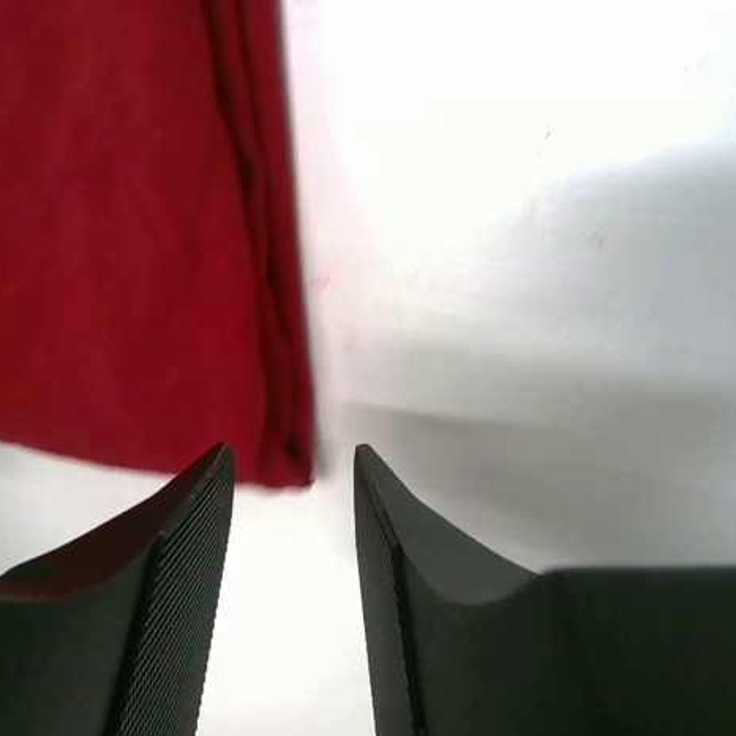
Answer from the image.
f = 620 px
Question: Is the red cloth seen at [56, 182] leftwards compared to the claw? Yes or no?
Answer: yes

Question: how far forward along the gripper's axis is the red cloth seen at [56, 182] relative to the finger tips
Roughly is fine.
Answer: 10 cm

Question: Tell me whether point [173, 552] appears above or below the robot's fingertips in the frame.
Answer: below

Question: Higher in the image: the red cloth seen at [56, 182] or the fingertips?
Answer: the red cloth seen at [56, 182]

